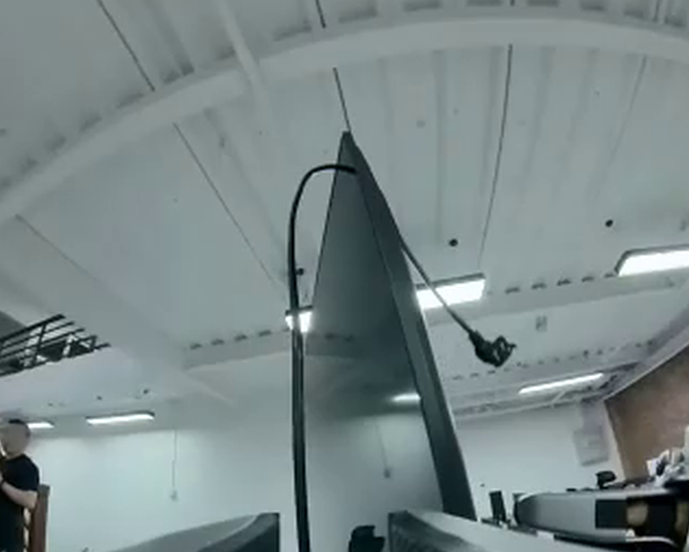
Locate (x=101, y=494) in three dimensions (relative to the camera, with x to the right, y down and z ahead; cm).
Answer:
(-342.0, 282.4, 320.3)

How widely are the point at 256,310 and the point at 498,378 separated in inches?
137.21

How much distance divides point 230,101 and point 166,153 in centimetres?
40.5

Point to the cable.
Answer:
(295, 461)

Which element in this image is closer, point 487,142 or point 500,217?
point 487,142

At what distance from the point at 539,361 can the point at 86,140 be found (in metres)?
5.066

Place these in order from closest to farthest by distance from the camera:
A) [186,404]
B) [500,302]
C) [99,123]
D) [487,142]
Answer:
[99,123]
[487,142]
[500,302]
[186,404]

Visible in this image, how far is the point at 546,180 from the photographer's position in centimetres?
179.3

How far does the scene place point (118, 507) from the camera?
3075 mm

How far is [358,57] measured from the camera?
1.117 m

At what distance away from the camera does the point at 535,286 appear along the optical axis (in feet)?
8.602

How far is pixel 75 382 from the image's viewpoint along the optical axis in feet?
10.659

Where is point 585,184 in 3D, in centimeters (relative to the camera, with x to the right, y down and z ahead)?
(144.9, -62.3, 180.6)

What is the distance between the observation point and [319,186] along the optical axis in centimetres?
176.3

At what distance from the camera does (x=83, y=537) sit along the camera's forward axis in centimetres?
280.4

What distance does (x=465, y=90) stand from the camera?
1.413 meters

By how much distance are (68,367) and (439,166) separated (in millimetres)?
4219

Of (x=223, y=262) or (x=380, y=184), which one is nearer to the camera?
(x=380, y=184)
